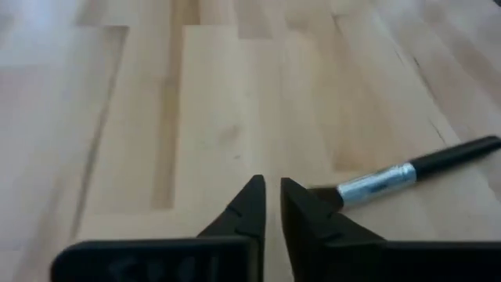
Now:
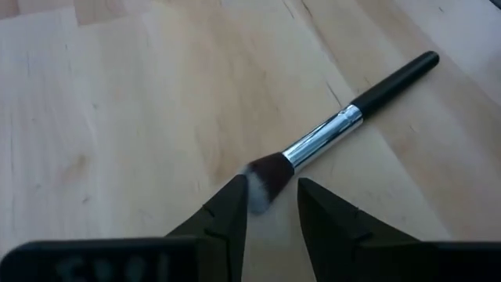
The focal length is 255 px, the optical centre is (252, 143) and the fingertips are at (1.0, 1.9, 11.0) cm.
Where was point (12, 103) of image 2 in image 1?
[192, 82]
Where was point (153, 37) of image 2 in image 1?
[292, 57]
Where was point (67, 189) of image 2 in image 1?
[224, 147]
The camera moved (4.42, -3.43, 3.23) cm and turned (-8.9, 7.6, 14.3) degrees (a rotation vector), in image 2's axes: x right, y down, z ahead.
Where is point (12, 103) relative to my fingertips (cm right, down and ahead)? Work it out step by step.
In image 1: (192, 82)
Lens distortion: small
Corrected for the turn = (192, 82) rotated by (8.9, -7.6, -14.3) degrees = (131, 58)
Shift in x = 131 − 12 = 119 px
Pixels from centre = 131 − 252 = -121 px
Depth = (focal length × move right − pixels from centre × move ahead) / shift = (255 × 4.42 − (-121) × 3.23) / 119 = (1127.1 − (-390.83)) / 119 = 1517.93 / 119 = 12.8 cm
Right of the camera ≈ -12.2 cm
Down from the camera ≈ -2.0 cm
From the fingertips = (right, down, depth) − fingertips = (-12.2, -2.0, 12.8) − (1.0, 1.9, 11.0) = (-13.2, -3.9, 1.8) cm
Between the fingers? no
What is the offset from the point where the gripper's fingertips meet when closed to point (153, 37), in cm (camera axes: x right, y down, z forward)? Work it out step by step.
In image 1: (292, 57)
Lens distortion: small
Corrected for the turn = (292, 57) rotated by (8.9, -7.6, -14.3) degrees = (231, 8)
Shift in x = 231 − 153 = 78 px
Pixels from centre = 231 − 252 = -21 px
Depth = (focal length × move right − pixels from centre × move ahead) / shift = (255 × 4.42 − (-21) × 3.23) / 78 = (1127.1 − (-67.83)) / 78 = 1194.93 / 78 = 15.3 cm
Right of the camera ≈ -6.1 cm
Down from the camera ≈ -6.5 cm
From the fingertips = (right, down, depth) − fingertips = (-6.1, -6.5, 15.3) − (1.0, 1.9, 11.0) = (-7.1, -8.4, 4.3) cm
Between the fingers? no
